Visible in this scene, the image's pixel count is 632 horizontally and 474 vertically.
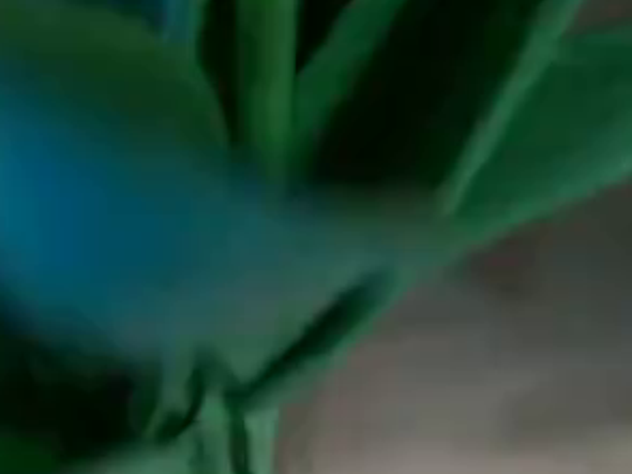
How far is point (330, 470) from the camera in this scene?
189mm

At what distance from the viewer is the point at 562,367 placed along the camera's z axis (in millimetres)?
155

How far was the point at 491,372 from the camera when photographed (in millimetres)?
158

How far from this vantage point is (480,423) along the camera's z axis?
0.17 m

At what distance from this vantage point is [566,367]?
0.15m

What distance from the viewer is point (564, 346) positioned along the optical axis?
151 mm

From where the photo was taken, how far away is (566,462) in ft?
0.57

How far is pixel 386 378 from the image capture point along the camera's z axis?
16.7 cm

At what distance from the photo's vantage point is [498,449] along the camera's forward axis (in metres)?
0.17
